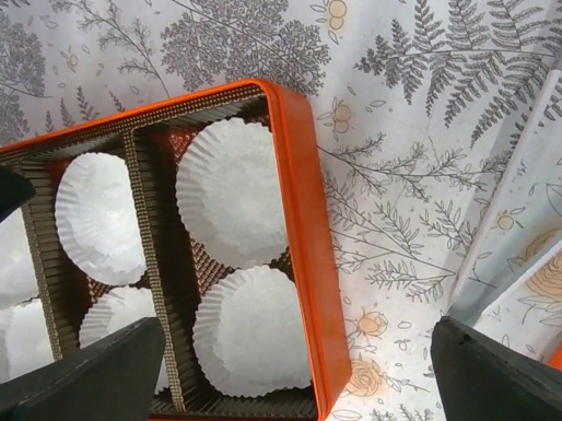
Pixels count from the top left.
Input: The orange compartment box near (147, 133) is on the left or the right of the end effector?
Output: Left for the orange compartment box near (147, 133).
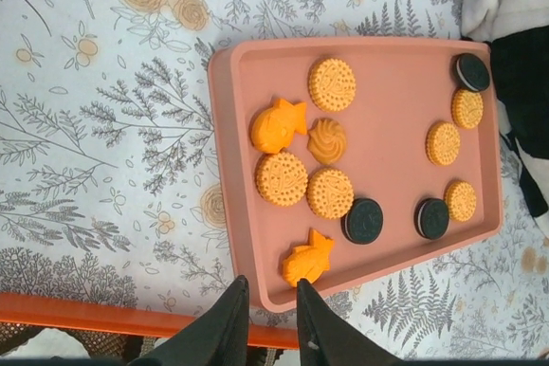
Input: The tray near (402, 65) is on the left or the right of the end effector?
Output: Right for the tray near (402, 65).
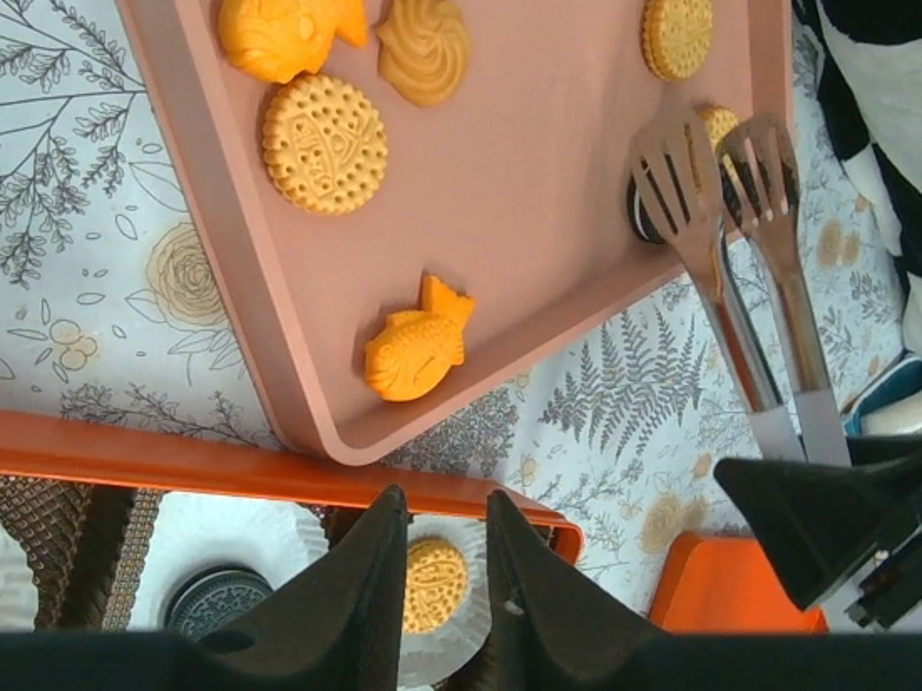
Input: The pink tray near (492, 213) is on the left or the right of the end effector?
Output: Right for the pink tray near (492, 213).
